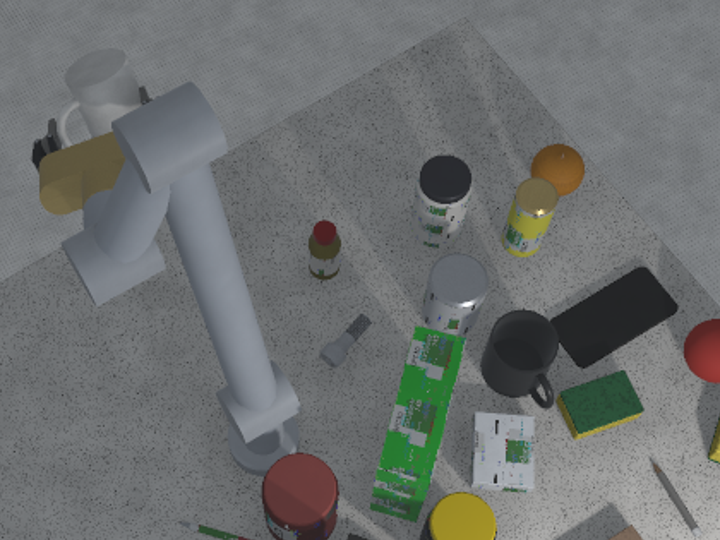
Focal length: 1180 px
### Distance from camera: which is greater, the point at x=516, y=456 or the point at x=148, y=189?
point at x=516, y=456

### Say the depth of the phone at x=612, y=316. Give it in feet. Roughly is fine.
5

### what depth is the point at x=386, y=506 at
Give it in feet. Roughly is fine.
5

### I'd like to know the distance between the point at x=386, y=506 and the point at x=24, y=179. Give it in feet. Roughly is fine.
5

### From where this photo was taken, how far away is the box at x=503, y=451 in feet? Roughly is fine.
5

